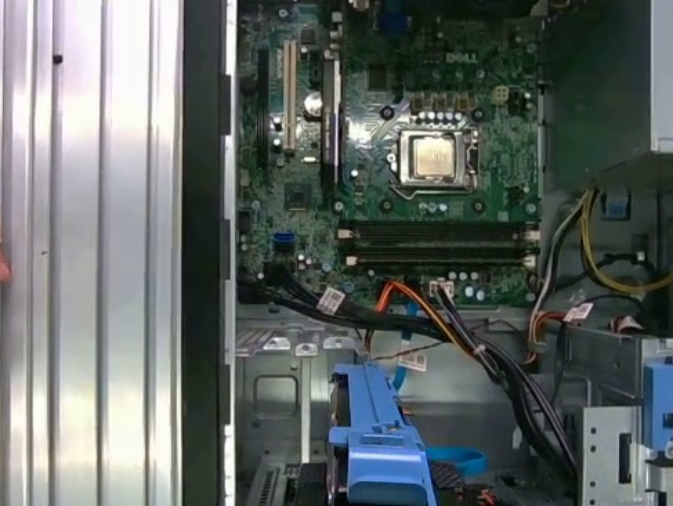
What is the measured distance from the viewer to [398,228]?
44.2 centimetres

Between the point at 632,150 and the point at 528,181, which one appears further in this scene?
the point at 528,181

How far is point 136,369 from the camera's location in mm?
452

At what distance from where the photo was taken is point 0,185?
0.457m

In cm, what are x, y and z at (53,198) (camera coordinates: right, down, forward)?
(-23.6, -4.5, 45.9)

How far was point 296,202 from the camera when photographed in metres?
0.445

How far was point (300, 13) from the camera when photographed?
45.2 cm

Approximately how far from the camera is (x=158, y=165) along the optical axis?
46.2 centimetres

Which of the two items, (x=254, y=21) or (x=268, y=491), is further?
(x=254, y=21)

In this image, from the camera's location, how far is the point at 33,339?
45.2 cm

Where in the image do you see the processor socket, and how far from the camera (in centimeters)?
[430, 155], 44.7 centimeters

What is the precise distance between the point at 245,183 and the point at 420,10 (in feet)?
0.615

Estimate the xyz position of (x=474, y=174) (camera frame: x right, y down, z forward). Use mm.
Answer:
(113, -63, 448)

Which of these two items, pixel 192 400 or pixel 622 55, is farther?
pixel 622 55

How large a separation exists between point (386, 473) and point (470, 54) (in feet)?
1.348

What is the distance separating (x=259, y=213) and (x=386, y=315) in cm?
13.6

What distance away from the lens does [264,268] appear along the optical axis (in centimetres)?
43.8

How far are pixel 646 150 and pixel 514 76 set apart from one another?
0.169 metres
